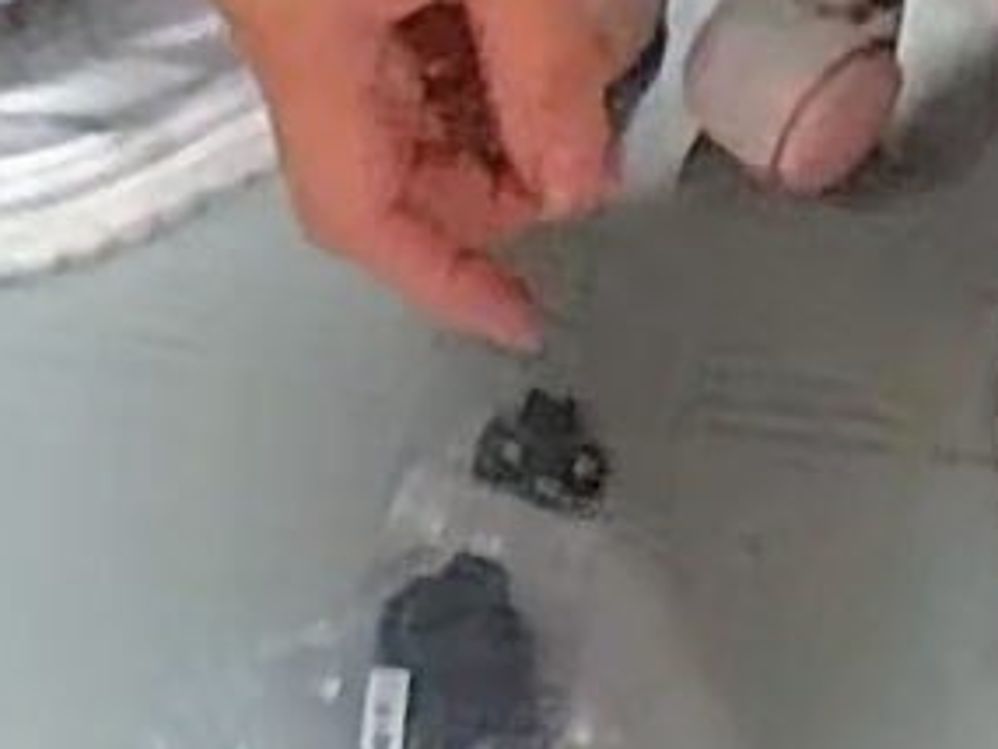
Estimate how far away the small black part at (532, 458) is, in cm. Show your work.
Opposite edges: (470, 460), (611, 460)
Physical size ≈ 3.5 cm
Apparent size = 611 - 470 = 141 px
Focal length ≈ 2270 px
Depth = focal length * physical size / apparent size = 2270 * 3.5 / 141 = 56.3 cm
